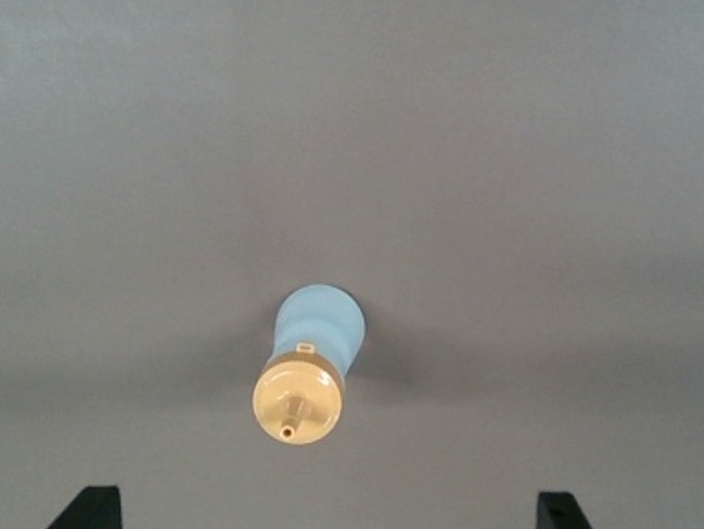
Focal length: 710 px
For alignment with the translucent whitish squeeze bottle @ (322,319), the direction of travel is left.
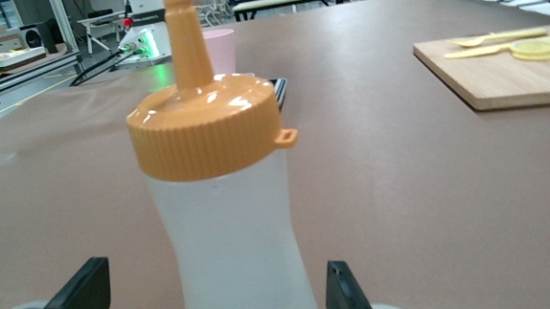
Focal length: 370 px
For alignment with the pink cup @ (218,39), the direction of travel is left.
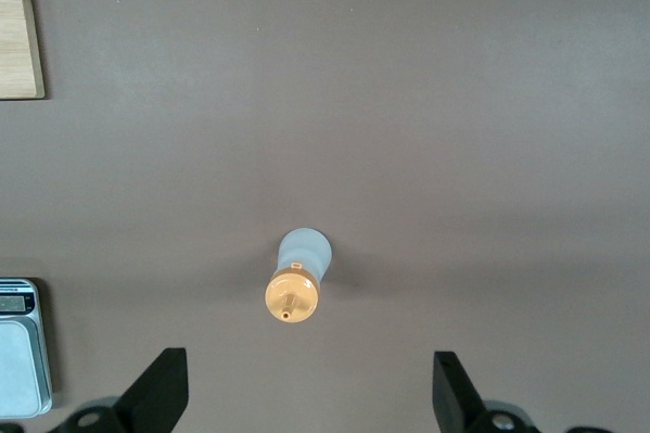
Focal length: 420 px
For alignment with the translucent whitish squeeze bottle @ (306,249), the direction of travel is left.
